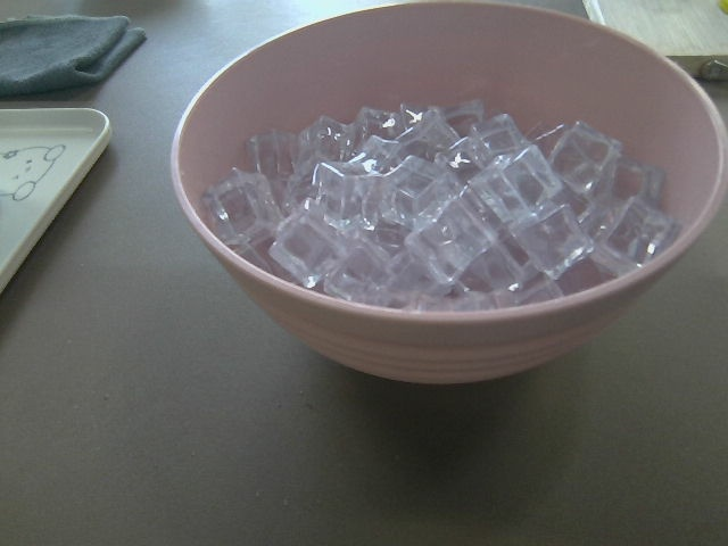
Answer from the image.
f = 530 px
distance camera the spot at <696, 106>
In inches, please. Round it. ~7 in
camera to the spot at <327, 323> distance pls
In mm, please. ~148 mm
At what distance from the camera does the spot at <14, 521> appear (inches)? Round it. ~8 in
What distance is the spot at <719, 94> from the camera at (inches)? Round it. ~14 in
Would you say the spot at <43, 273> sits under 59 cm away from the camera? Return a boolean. True
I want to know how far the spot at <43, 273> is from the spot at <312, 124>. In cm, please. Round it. ~18 cm
